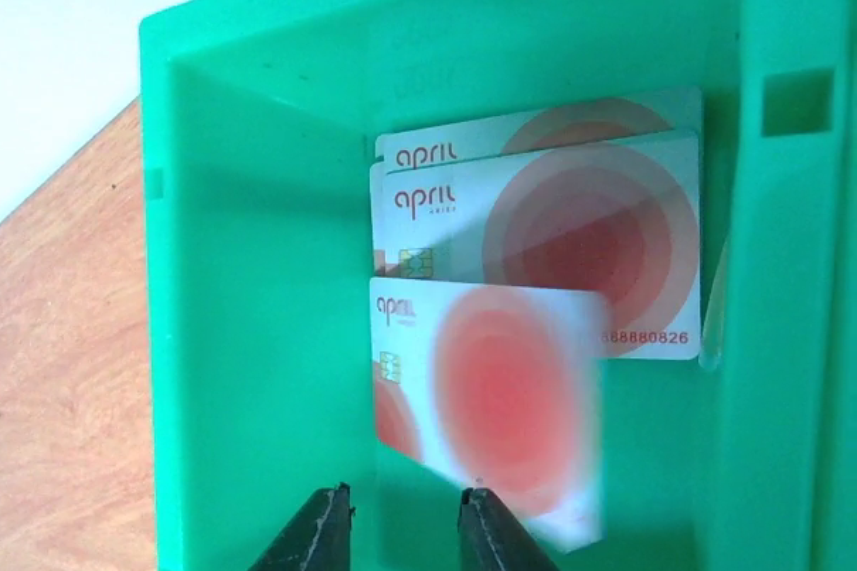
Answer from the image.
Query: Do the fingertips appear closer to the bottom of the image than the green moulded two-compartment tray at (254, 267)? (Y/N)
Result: Y.
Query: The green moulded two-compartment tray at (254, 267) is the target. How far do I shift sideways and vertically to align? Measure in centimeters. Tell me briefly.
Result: That's 3.7 centimetres left and 2.4 centimetres up.
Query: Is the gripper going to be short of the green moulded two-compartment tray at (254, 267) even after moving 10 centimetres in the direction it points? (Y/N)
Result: N
